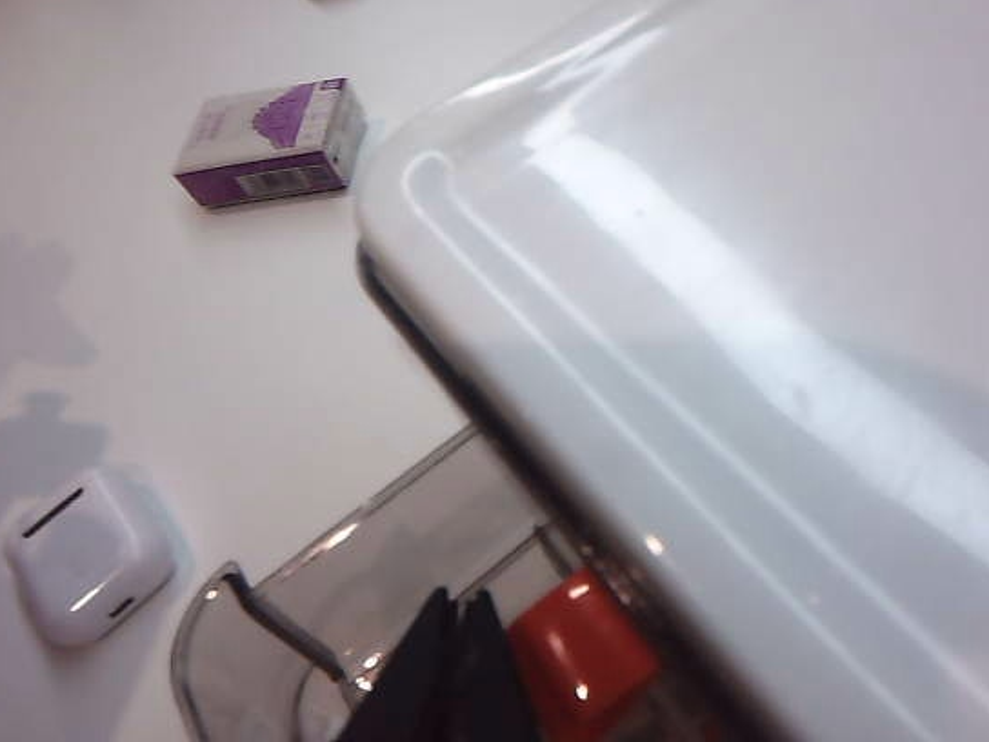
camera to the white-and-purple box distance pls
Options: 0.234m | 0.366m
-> 0.366m
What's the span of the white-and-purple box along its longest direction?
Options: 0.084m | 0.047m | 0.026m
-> 0.084m
